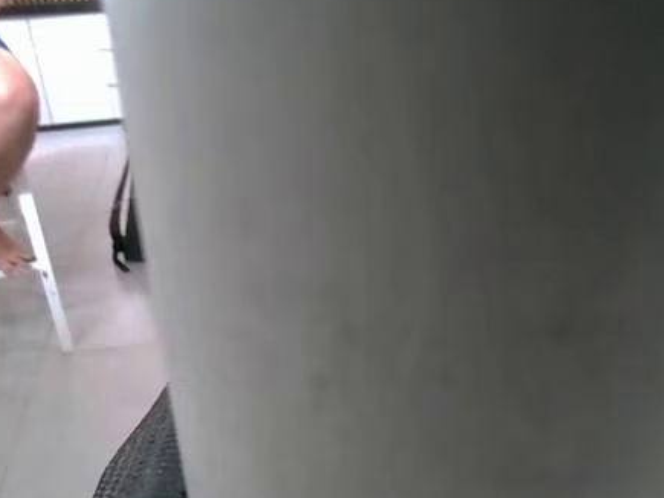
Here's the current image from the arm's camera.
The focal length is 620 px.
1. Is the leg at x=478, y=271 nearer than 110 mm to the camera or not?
Yes.
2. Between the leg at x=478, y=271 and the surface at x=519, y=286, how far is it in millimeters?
Approximately 3 mm.
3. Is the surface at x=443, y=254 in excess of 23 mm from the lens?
Yes.
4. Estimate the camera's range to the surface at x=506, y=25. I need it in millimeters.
Roughly 43 mm.
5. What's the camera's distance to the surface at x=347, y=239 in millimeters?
About 49 mm.
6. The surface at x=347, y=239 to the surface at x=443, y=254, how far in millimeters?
Straight line: 7 mm.
